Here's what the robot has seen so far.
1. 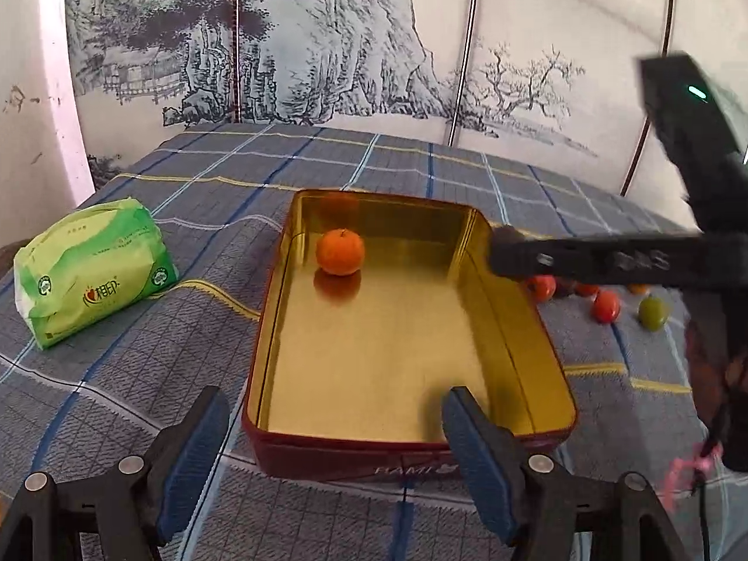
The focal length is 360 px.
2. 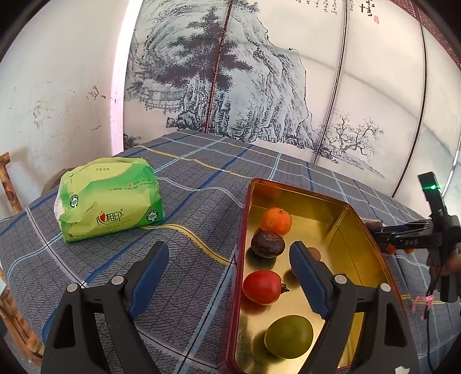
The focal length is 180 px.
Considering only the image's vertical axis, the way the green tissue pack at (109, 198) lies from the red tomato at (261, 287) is up.
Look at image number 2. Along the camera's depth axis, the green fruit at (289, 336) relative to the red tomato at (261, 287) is closer.
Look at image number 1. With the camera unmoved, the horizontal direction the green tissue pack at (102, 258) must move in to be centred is right.
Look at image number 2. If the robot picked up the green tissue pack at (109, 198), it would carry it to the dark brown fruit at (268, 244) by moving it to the right in the frame.
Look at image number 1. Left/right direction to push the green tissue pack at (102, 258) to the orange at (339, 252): right.
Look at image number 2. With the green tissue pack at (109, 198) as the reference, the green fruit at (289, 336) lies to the right in the picture.
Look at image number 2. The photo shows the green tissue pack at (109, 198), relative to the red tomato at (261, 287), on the left.
